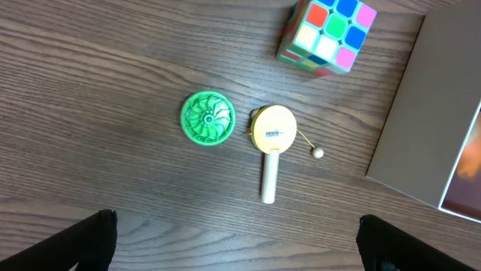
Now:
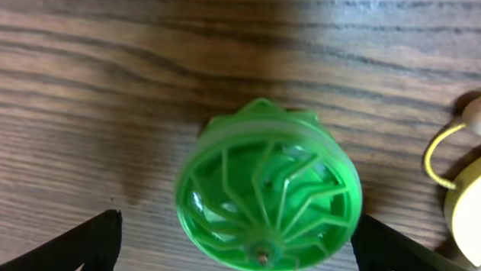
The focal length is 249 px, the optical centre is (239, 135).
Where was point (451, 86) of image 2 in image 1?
[264, 95]
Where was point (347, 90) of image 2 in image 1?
[236, 93]
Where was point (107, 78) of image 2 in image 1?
[158, 79]
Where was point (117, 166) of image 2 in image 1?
[150, 114]
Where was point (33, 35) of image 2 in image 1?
[136, 62]
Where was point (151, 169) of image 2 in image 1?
[165, 116]
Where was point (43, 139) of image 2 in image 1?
[120, 100]
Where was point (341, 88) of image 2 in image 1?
[234, 92]
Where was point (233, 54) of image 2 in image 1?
[203, 78]
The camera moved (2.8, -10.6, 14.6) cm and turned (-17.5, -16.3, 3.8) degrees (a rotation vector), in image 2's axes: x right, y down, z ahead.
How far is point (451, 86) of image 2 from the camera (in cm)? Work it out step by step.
Same point in image 1: (264, 95)
Lens distortion: small
Corrected for the turn = (264, 95) rotated by (17.5, 16.3, -3.8) degrees = (341, -2)
Parallax in x = 341 - 451 = -110 px
Pixels from centre = 341 - 239 = 102 px
Depth = (focal length * move right - pixels from centre * move ahead) / parallax = (249 * 2.8 - 102 * 14.6) / (-110) = (697.2 - 1489.2) / (-110) = -792 / (-110) = 7.2 cm
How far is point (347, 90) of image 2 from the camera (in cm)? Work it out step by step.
Same point in image 1: (236, 93)
Lens distortion: small
Corrected for the turn = (236, 93) rotated by (17.5, 16.3, -3.8) degrees = (307, 2)
Parallax in y = 2 - 90 = -88 px
Pixels from centre = 2 - 135 = -133 px
Depth = (focal length * move down - pixels from centre * move ahead) / parallax = (249 * (-10.6) - (-133) * 14.6) / (-88) = (-2639.4 - (-1941.8)) / (-88) = -697.6 / (-88) = 7.9 cm
